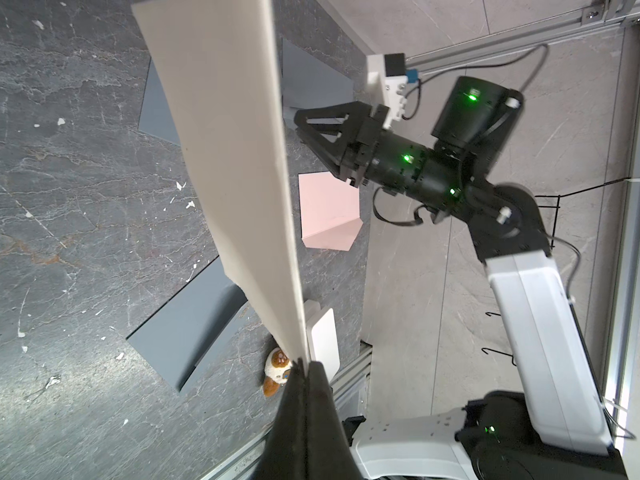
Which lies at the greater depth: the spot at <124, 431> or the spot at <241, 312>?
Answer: The spot at <241, 312>
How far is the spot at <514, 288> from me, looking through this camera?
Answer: 27.7 cm
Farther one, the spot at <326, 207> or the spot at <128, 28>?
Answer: The spot at <326, 207>
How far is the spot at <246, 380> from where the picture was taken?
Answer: 42.6 cm
